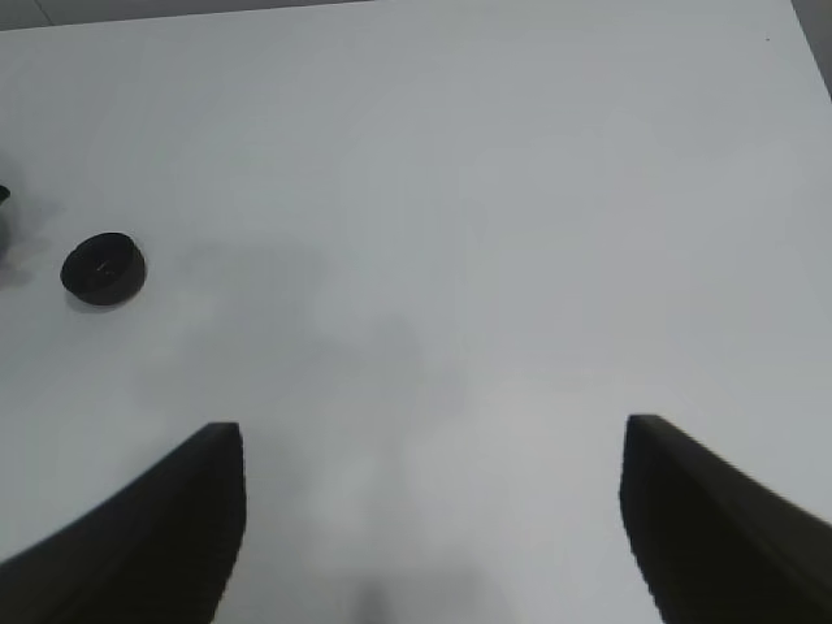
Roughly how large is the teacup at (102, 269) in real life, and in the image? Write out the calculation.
True span ≈ 5.0 cm
Edge pixels: (87, 239), (119, 303)
Span in pixels = sqrt((119 - 87)^2 + (303 - 239)^2) = 72 px
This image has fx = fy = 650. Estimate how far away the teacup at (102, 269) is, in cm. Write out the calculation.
Depth = focal length * true span / span in pixels = 650 * 5.0 / 72 = 45.1 cm
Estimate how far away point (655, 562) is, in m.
0.076
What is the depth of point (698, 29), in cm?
53.2
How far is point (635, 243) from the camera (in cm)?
42.1
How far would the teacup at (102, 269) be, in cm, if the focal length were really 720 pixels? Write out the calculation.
Depth = focal length * true span / span in pixels = 720 * 5.0 / 72 = 50.0 cm
